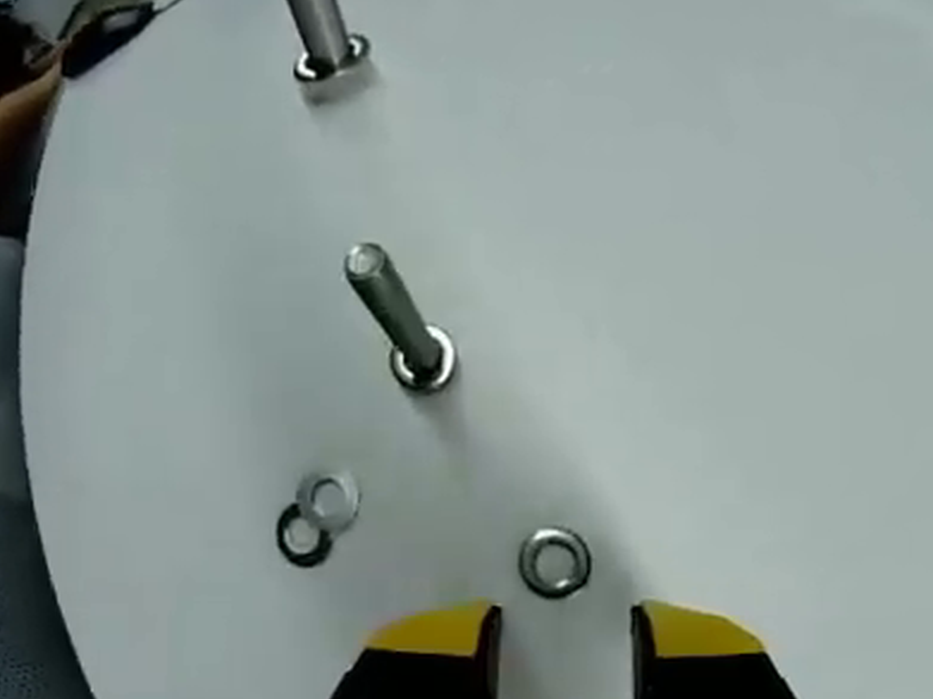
In this image, the depth of the slim threaded stud near (390, 311) is roughly 10.6 centimetres.
The width of the silver washer near (554, 561) is 1.9 centimetres.
In this image, the depth of the silver washer near (554, 561) is roughly 12.9 centimetres.
The thicker bolt near (313, 20) sits 14.9 centimetres from the camera.
